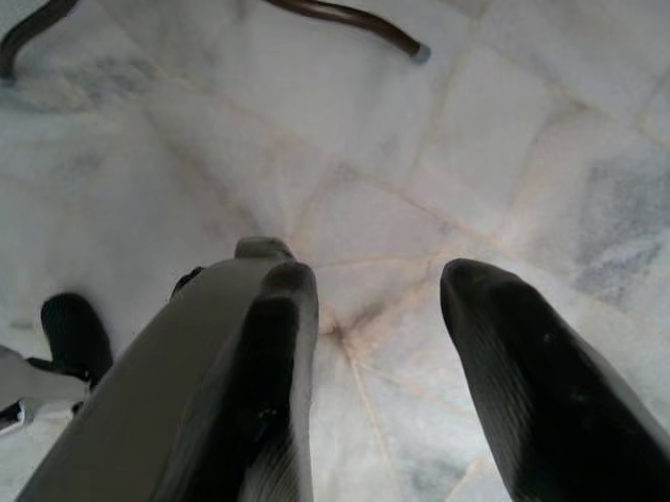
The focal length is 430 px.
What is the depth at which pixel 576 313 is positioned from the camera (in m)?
0.613

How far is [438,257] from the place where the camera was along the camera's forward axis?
0.614 metres

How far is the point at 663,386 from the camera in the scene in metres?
0.606

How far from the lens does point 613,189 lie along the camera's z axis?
2.048ft

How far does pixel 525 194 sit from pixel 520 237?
0.216ft

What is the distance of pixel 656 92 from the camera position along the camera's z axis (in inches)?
24.96

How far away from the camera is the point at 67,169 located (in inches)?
24.56

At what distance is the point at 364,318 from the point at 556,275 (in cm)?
28.8

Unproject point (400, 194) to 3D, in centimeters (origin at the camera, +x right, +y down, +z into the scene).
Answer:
(9.5, -8.1, 62.0)

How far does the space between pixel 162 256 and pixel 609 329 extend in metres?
0.661

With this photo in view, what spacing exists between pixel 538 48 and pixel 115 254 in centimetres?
70.5

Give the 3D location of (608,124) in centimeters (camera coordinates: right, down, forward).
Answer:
(41.0, -18.7, 63.0)

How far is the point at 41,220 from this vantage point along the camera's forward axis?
2.032 ft

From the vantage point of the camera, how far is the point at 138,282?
2.010ft
